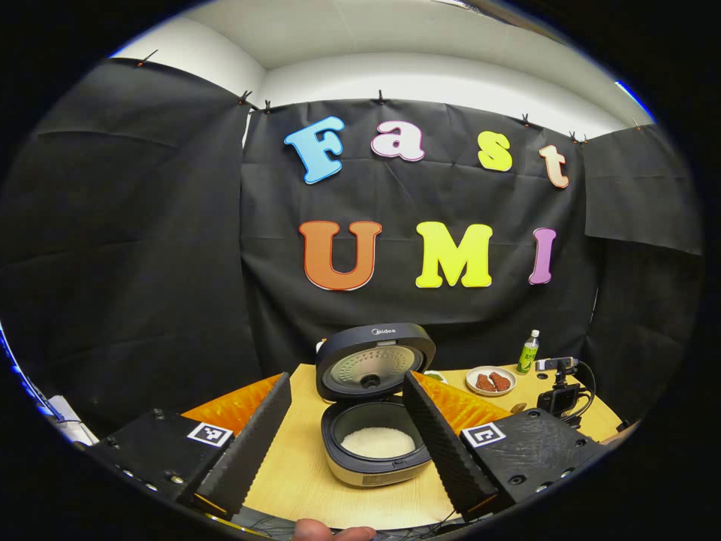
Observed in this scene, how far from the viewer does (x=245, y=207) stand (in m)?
0.838

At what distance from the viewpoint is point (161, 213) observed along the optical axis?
1.675 feet

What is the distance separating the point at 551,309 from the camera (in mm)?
826

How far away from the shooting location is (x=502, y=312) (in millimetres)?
878

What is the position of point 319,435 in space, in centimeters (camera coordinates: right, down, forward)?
(-9.7, 45.3, 44.6)

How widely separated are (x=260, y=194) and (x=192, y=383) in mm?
848

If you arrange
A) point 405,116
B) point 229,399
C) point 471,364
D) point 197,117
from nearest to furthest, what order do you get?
point 229,399 < point 197,117 < point 405,116 < point 471,364

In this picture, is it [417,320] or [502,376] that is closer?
[502,376]

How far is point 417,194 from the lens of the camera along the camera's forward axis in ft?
2.857

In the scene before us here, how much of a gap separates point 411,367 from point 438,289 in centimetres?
53.6

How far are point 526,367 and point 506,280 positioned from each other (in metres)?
0.414

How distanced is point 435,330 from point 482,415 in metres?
0.880

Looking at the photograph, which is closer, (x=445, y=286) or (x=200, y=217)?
(x=200, y=217)

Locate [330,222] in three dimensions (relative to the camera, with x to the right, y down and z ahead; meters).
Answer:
(-0.114, -0.205, 0.885)

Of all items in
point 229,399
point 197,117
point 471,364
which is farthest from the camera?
point 471,364

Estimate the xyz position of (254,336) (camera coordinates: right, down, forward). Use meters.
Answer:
(-0.439, 0.311, 0.897)

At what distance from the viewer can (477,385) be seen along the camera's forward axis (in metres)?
0.638

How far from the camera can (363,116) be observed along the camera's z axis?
2.695 ft

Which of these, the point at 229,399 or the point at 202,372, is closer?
the point at 229,399

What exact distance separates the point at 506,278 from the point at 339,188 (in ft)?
2.609

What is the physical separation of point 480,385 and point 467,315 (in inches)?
13.51

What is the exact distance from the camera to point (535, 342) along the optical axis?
65.2 centimetres

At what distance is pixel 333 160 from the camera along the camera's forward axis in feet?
2.811
